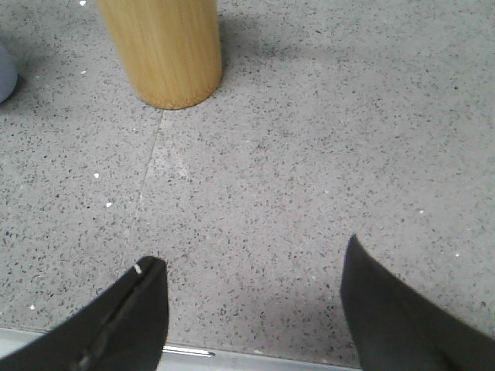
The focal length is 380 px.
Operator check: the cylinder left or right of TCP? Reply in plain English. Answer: Left.
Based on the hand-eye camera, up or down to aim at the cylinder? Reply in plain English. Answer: Up, in the image.
